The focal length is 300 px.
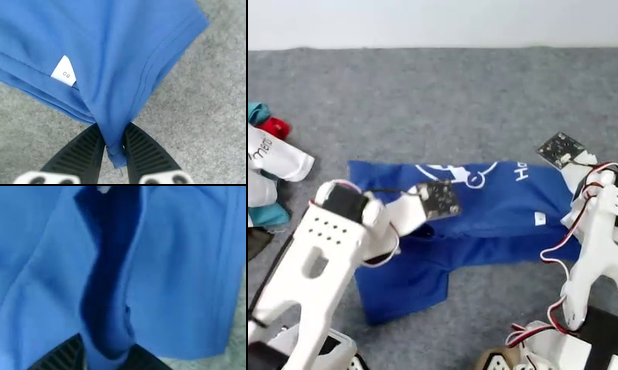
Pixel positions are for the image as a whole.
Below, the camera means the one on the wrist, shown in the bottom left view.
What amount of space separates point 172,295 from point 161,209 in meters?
0.050

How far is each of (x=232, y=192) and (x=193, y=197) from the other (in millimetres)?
21

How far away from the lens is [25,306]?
184 millimetres

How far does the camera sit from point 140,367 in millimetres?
107

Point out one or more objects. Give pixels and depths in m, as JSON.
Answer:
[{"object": "short sleeve", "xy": [218, 259], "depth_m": 0.170}]

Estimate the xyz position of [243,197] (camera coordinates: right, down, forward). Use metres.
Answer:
(0.065, -0.043, 0.167)

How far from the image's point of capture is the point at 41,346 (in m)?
0.189

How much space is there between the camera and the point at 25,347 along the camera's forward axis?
0.191 metres

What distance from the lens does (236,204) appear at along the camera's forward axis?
164mm

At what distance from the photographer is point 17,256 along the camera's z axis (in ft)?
0.583

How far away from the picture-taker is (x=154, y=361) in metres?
0.108

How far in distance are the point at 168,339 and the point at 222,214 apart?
3.07 inches

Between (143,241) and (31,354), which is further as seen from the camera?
(31,354)

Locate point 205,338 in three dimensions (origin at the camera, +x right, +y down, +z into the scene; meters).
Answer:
(0.050, 0.037, 0.186)

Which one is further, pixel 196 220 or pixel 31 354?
pixel 31 354

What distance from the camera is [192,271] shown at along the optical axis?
0.173 m
